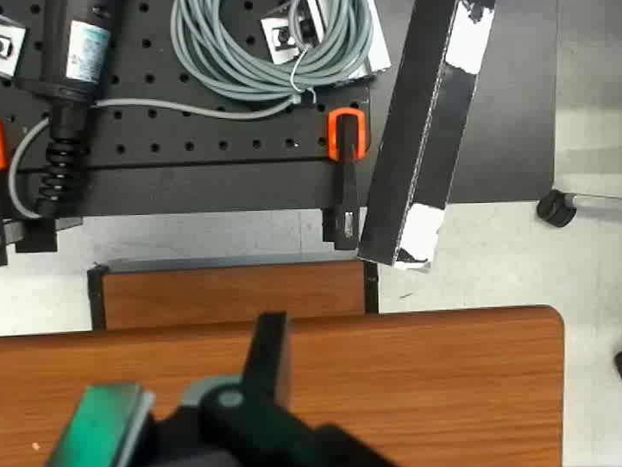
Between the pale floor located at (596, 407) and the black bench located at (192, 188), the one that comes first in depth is the black bench.
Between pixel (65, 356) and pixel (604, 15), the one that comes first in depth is pixel (65, 356).
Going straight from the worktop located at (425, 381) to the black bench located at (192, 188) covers 23.7 centimeters.
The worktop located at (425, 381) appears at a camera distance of 48.6 centimeters.
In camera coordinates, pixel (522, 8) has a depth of 50.1 centimeters.
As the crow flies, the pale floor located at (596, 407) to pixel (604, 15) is 85.0 centimeters.
